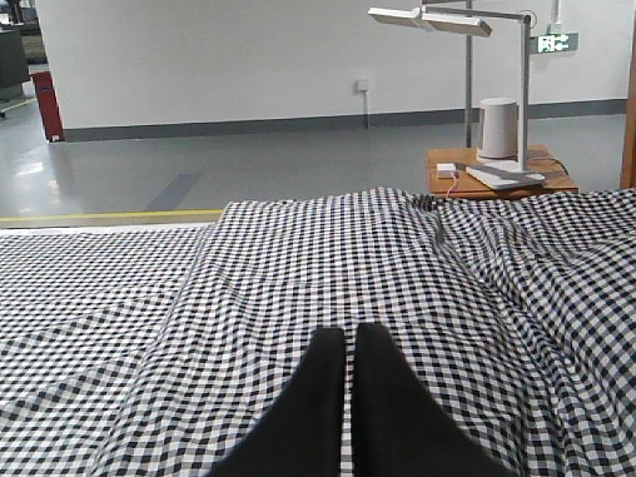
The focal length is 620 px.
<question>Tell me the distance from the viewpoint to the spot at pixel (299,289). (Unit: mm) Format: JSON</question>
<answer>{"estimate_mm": 1034}</answer>
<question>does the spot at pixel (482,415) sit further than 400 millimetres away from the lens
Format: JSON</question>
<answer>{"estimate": true}</answer>
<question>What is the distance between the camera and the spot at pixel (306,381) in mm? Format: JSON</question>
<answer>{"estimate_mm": 94}</answer>
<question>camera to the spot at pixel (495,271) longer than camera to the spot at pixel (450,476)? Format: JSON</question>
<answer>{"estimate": true}</answer>
